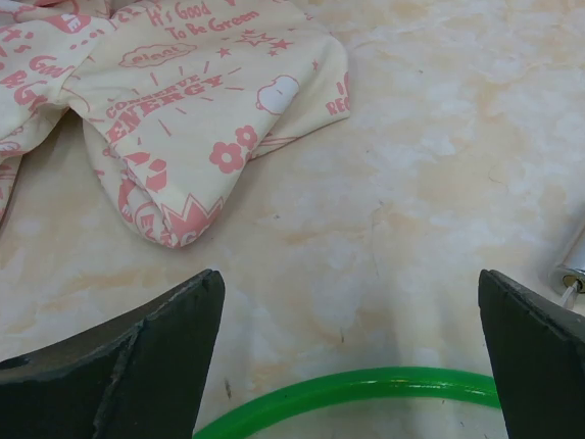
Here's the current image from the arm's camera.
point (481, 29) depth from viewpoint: 31 cm
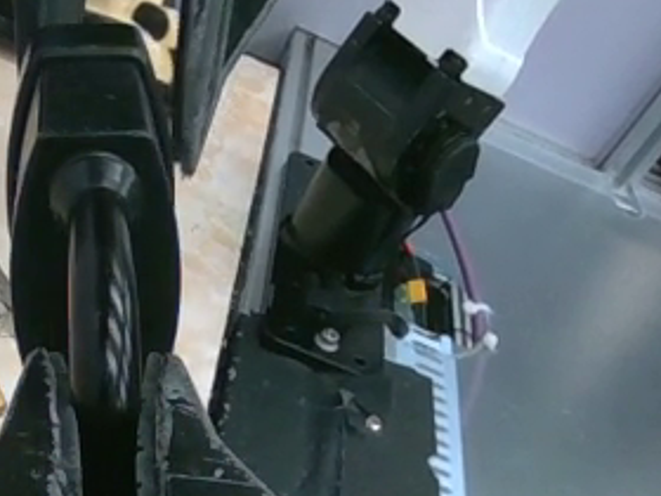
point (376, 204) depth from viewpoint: 57 cm
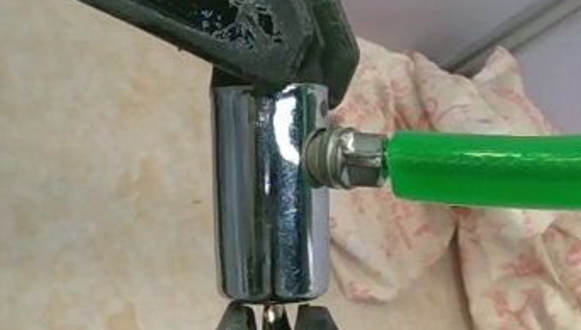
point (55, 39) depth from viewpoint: 58 cm
